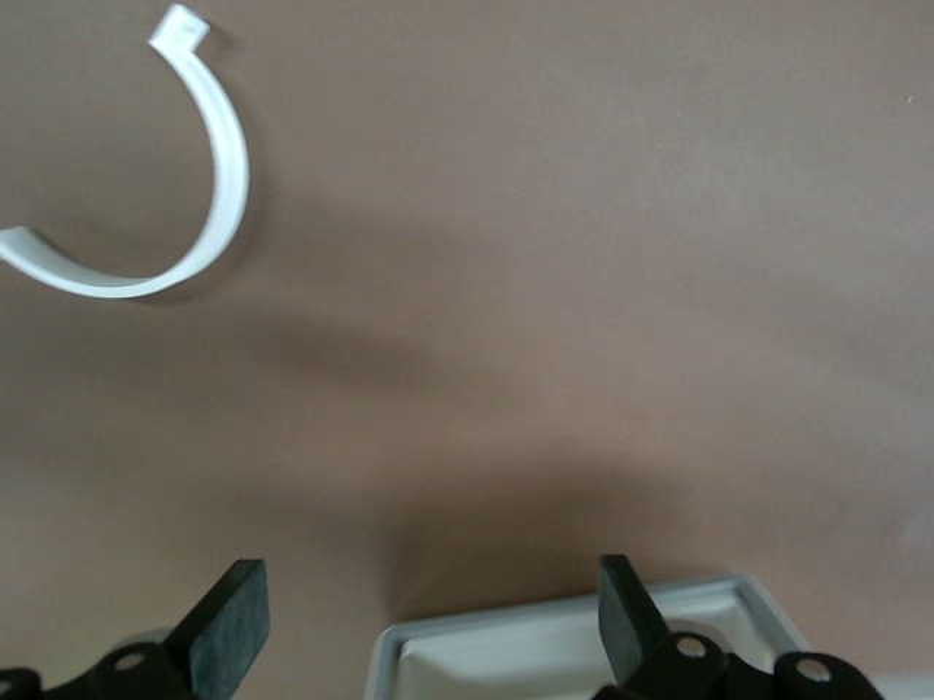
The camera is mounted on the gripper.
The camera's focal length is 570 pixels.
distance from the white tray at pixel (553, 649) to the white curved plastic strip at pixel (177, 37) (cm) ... 45.9
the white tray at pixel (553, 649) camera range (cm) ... 41.5
